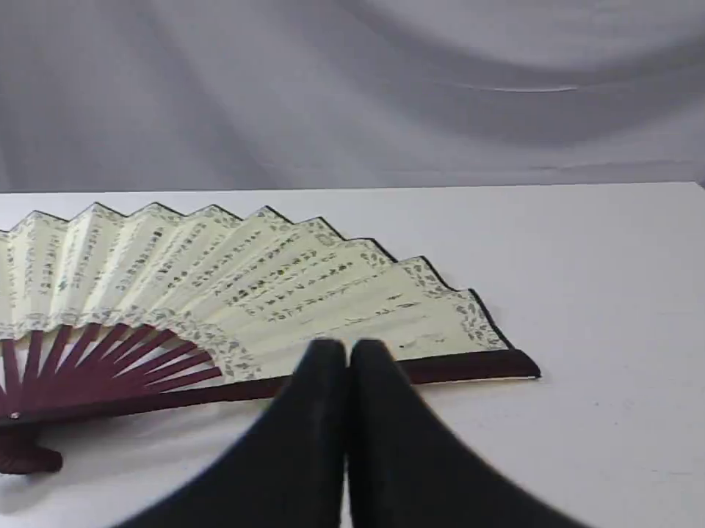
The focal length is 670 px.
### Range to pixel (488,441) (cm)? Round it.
39cm

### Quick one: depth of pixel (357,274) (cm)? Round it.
53cm

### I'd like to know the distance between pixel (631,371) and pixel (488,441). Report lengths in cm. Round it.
12cm

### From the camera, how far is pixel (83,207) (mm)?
656mm

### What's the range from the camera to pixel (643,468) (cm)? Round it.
37cm

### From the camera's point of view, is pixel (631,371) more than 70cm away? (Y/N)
N

